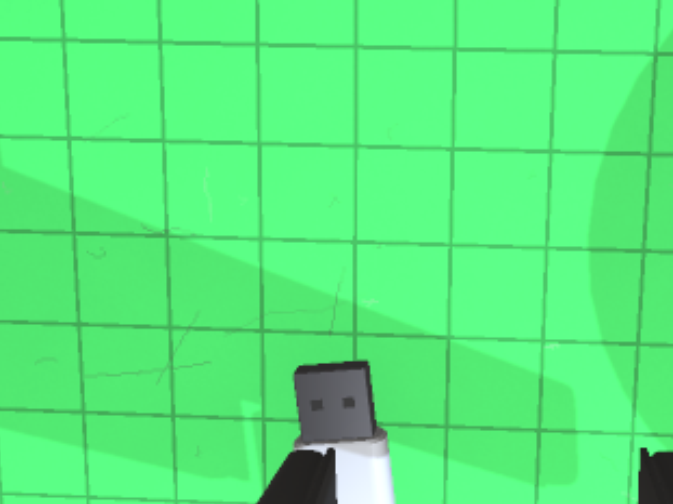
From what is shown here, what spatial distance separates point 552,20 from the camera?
0.15 metres

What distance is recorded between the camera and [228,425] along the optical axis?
0.552 feet

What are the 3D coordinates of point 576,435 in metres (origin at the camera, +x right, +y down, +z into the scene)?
(0.040, 0.031, 0.158)

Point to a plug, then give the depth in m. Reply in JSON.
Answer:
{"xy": [358, 459], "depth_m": 0.158}

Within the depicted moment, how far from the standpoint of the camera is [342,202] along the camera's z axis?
15.8cm

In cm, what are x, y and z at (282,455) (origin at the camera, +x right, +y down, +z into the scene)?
(-0.9, 3.5, 16.8)

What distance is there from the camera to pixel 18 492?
177 mm

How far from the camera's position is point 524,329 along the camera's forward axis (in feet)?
0.51

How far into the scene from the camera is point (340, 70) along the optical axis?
0.504ft

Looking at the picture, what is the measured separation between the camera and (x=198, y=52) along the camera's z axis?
6.19 inches

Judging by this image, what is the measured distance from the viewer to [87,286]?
16.8 centimetres
